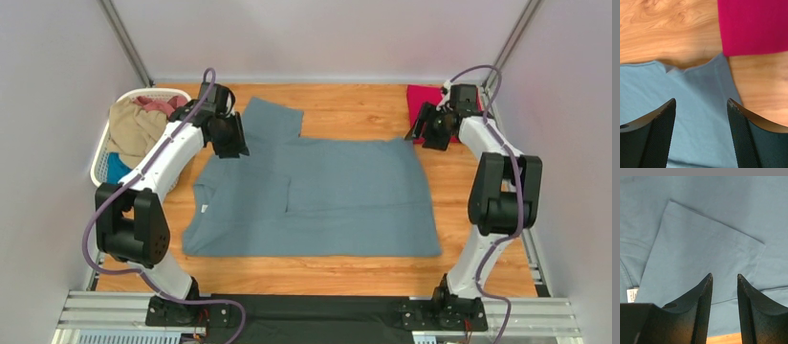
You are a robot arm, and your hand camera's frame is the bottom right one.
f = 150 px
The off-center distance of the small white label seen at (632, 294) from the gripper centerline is 15.9 centimeters left.
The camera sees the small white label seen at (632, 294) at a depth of 25.3 centimeters.
